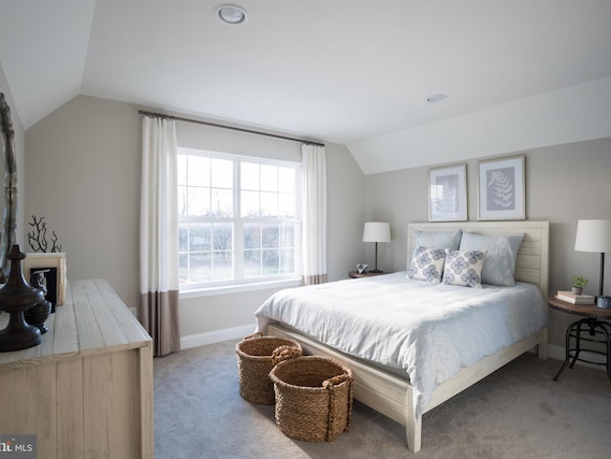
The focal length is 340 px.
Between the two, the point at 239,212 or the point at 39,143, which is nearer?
the point at 39,143

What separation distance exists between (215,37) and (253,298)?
2.83 meters

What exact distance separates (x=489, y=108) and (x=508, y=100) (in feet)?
0.73

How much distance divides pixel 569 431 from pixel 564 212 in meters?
2.03

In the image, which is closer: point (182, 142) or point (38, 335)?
point (38, 335)

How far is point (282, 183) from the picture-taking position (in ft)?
14.5

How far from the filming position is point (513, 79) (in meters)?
2.68

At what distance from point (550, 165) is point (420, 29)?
229cm

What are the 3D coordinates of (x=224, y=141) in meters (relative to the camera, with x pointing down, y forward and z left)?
(-1.00, 3.84, 0.91)

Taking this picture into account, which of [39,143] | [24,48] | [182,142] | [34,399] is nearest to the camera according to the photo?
[34,399]

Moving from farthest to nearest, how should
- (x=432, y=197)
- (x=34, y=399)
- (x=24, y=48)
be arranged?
1. (x=432, y=197)
2. (x=24, y=48)
3. (x=34, y=399)

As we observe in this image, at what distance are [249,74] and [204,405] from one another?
2494 mm

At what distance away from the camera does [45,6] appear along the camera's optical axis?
4.96 feet

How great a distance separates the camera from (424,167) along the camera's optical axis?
4451 millimetres

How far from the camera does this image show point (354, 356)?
2.31 metres

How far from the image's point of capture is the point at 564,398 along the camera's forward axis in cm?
254

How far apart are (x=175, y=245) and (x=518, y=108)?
11.8 feet

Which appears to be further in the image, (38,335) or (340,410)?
(340,410)

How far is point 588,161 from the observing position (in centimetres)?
314

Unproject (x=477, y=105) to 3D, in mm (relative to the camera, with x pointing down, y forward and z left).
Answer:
(-1206, 3306, -1677)

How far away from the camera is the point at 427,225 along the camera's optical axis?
4.34 meters

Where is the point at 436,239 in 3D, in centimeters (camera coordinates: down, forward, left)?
(11, 396, -153)

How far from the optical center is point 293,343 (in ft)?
8.73
